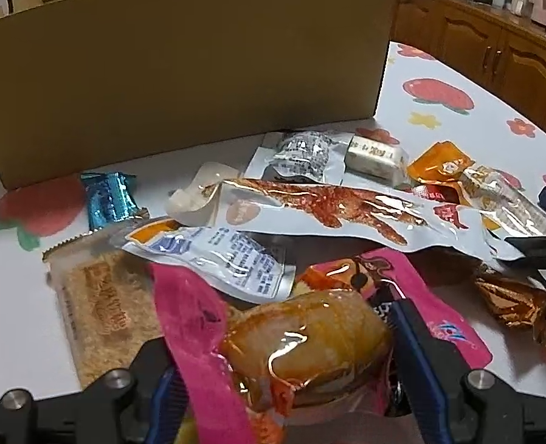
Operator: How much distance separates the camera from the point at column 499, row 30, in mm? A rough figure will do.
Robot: 1114
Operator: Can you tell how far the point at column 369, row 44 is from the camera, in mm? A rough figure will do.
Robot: 248
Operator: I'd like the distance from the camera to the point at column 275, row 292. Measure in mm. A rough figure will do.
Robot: 157
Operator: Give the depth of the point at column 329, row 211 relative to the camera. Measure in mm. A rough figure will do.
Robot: 189
